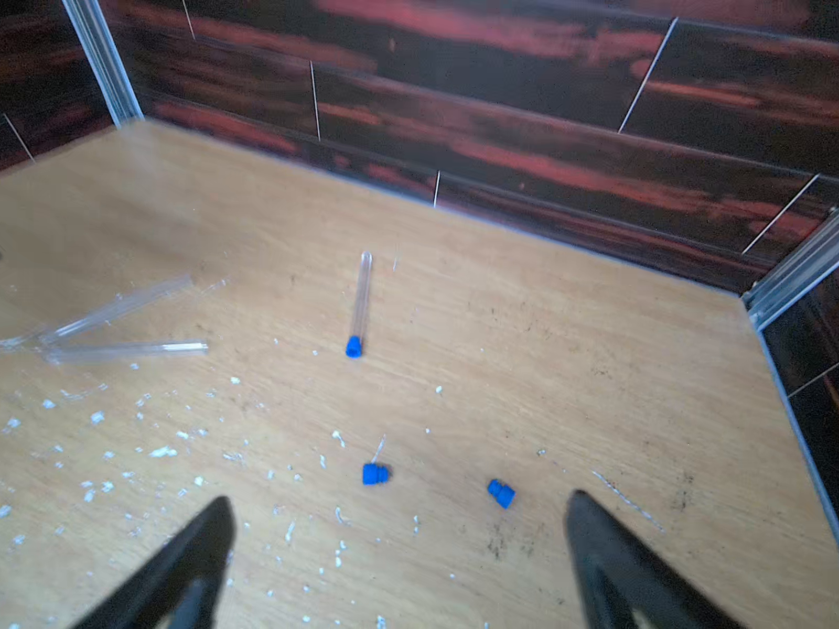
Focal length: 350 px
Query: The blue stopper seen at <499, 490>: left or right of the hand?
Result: Right.
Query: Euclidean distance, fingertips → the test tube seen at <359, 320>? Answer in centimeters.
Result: ~32.6 centimeters.
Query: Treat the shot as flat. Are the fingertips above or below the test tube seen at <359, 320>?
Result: Below.
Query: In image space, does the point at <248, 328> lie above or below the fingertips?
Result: Above.
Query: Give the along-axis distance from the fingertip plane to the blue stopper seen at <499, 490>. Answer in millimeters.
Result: ~140 millimeters.
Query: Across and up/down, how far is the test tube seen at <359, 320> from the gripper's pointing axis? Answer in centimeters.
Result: 4.1 centimeters left / 10.6 centimeters down.
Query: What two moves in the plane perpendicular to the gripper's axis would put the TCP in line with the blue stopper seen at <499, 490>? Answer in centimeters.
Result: 8.8 centimeters right / 16.8 centimeters down.
